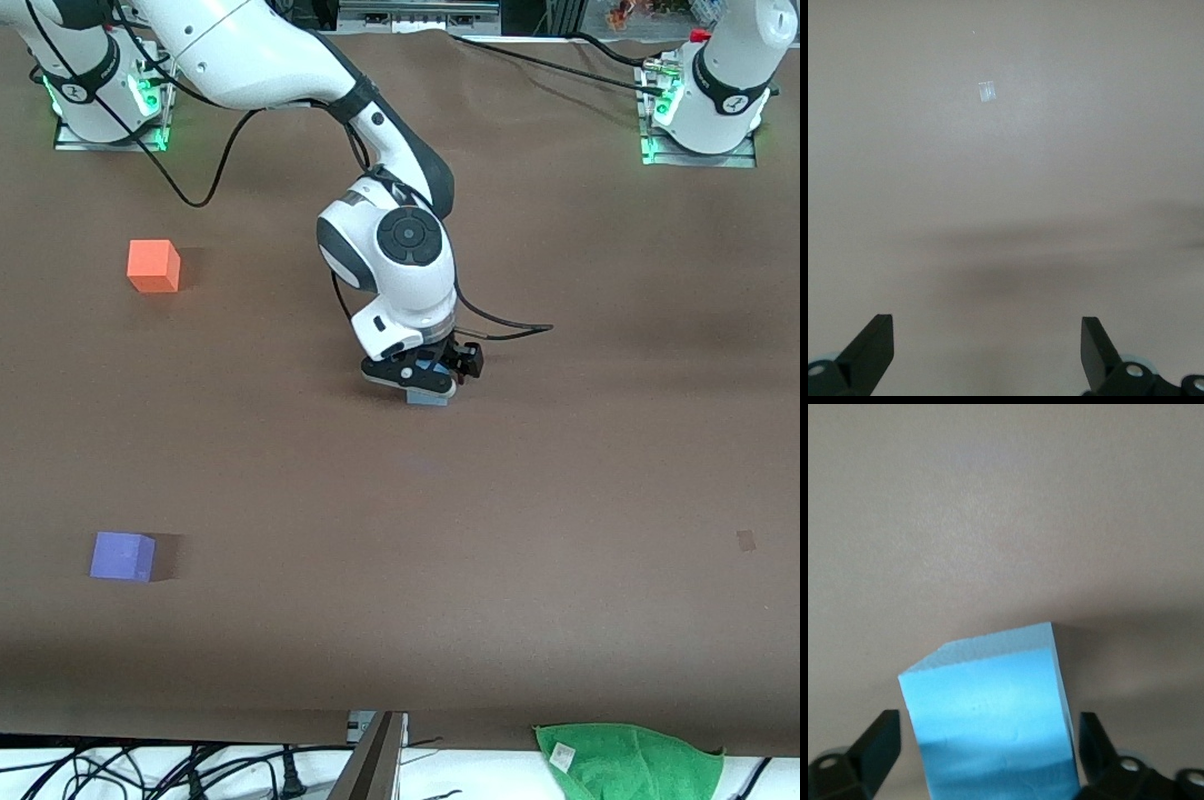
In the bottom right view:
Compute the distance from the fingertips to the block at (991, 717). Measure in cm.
~5.0 cm.

